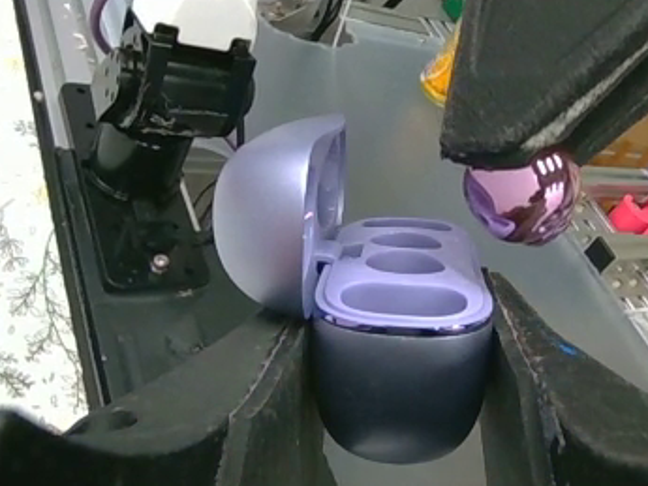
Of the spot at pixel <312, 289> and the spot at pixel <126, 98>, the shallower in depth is the spot at pixel <312, 289>.
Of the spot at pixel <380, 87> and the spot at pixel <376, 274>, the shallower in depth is the spot at pixel <376, 274>.
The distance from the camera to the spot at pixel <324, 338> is 10.6 cm.
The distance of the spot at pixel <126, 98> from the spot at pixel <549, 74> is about 38.4 cm.
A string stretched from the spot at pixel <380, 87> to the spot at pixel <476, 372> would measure 72.5 cm.
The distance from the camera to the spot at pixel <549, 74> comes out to 10.5 cm.
